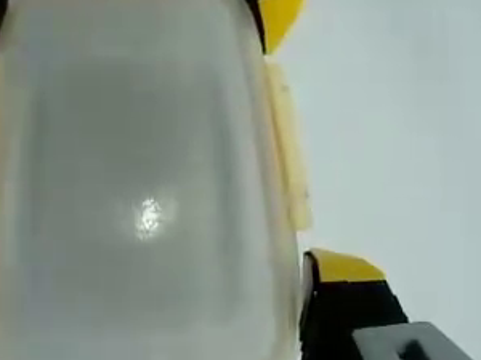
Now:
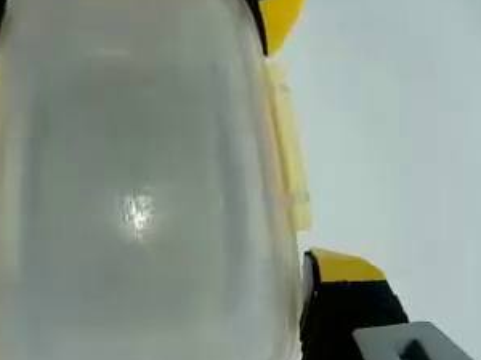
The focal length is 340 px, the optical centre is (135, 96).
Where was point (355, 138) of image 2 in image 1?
[424, 125]
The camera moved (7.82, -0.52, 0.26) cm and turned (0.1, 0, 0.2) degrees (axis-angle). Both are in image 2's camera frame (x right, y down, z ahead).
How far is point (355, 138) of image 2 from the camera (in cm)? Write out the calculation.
In image 1: (424, 125)
Lens distortion: too large to triangulate
Estimated depth: about 18.9 cm
